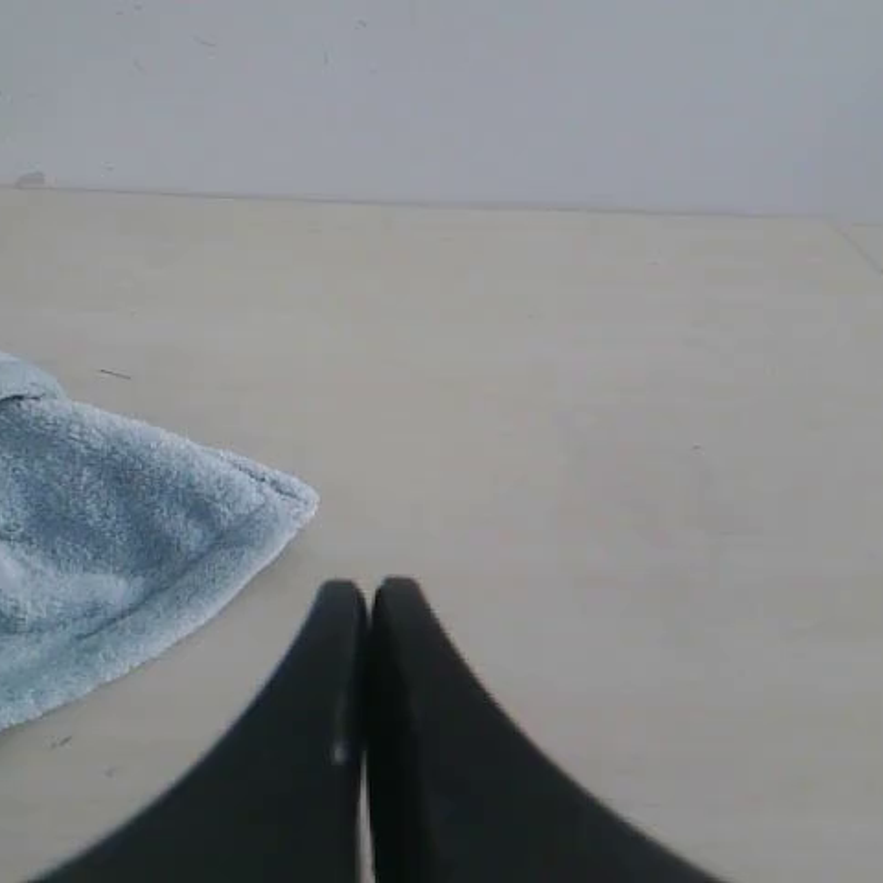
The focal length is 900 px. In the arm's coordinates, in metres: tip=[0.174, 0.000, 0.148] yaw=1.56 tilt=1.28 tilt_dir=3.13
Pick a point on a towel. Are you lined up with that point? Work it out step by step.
Towel: at (32, 532)
Spot straight below the gripper: below the picture
Offset right in the picture: about -0.121 m
Offset up in the picture: about 0.158 m
Picture right, in the arm's axes = (cos(yaw), sin(yaw)) = (cos(1.56), sin(1.56)) = (0.011, 1.000)
Picture up, in the arm's axes = (-sin(yaw), cos(yaw)) = (-1.000, 0.011)
Move = offset right * picture right + offset up * picture up = -0.121 * (0.011, 1.000) + 0.158 * (-1.000, 0.011) = (-0.159, -0.119) m
Goal = tip + move = (0.174, 0.000) + (-0.159, -0.119) = (0.015, -0.119) m
Distance to move = sqrt((-0.159)^2 + (-0.119)^2) = 0.199 m
Lined up (within 0.02 m)? 0.199 >= 0.02, so no
